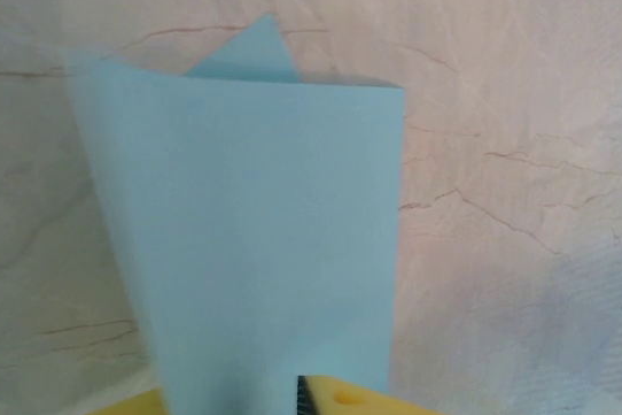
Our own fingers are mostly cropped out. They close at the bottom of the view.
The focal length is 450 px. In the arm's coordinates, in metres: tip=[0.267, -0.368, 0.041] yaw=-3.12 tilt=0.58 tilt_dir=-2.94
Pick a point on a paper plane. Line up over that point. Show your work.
Paper plane: at (249, 225)
Going straight down, the gripper lands at: (215, 352)
Gap right in the picture ~ 0.010 m
Gap up in the picture ~ 0.031 m
Picture right, in the arm's axes = (cos(yaw), sin(yaw)) = (cos(-3.12), sin(-3.12)) = (-1.000, -0.022)
Picture up, in the arm's axes = (-sin(yaw), cos(yaw)) = (0.022, -1.000)
Move = gap right * picture right + gap up * picture up = 0.010 * (-1.000, -0.022) + 0.031 * (0.022, -1.000) = (-0.009, -0.031) m
Goal = tip + move = (0.267, -0.368) + (-0.009, -0.031) = (0.258, -0.399) m
Length of the move = sqrt((-0.009)**2 + (-0.031)**2) = 0.032 m
Lined up to begin with (within 0.02 m)? 0.032 >= 0.02, so no
